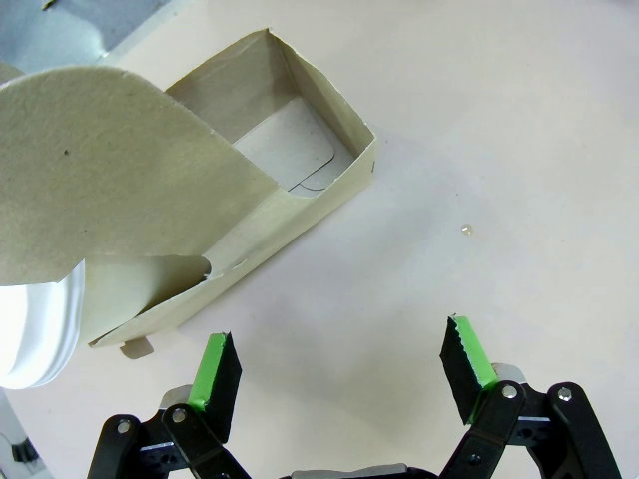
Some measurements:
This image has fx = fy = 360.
Is the spot at pixel (311,97) or is the spot at pixel (49,36) the farther one from the camera? Reply in plain English.
The more distant is the spot at pixel (49,36).

How far away from the viewer does the spot at pixel (193,102) sit? Roughly is fine. Reply in plain English.
Estimated at 19 cm.

What's the z-distance of the spot at pixel (559,142) from the camera? Roughly is fine. Reply in plain English.
Around 22 cm.

What's the depth to the spot at pixel (484,221)? Roughly is fine. Reply in plain English.
That's 23 cm.

Estimate the distance that separates the spot at pixel (353,429) and the spot at pixel (193,102). Roughly is fine. Reply in plain English.
It comes to 24 cm.

